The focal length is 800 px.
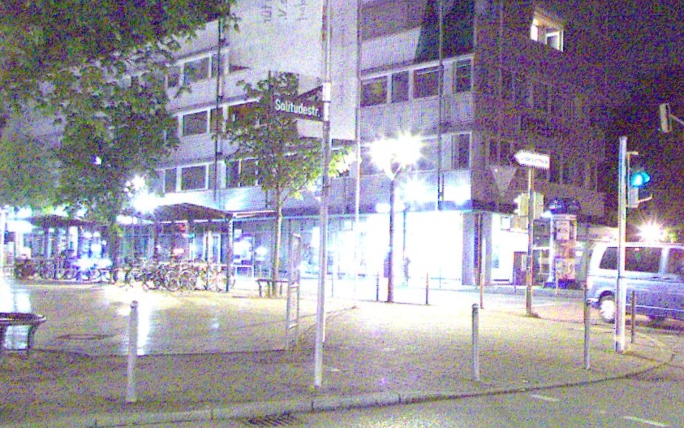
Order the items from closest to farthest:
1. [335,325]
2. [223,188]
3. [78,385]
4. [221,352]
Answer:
[78,385]
[221,352]
[335,325]
[223,188]

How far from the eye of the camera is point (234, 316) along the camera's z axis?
605 inches

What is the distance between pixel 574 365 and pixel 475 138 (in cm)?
2962

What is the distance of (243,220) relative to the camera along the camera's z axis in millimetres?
53171

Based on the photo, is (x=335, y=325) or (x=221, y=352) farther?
(x=335, y=325)

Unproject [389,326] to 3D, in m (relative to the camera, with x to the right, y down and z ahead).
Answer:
(0.87, 1.94, 14.25)

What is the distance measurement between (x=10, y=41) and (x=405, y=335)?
7242mm

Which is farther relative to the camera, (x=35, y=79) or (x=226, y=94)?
(x=226, y=94)

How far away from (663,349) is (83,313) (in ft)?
35.1

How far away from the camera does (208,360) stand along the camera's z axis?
32.0ft

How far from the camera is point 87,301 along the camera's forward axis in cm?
1834

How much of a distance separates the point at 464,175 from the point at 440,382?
29.7 meters

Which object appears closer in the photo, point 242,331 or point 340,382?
point 340,382

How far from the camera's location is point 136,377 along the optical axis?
859cm

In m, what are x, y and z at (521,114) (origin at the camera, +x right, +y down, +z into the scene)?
(9.26, -4.92, 40.79)

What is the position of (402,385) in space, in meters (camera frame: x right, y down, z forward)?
(0.66, 1.77, 8.52)

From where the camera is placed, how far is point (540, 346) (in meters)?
12.3

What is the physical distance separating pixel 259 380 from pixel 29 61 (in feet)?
17.1

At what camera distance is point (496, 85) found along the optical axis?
3882cm

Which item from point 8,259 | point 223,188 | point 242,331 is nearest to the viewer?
point 242,331

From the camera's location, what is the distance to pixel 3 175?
39356mm

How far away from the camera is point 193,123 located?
186 feet

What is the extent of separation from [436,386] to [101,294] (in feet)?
45.5
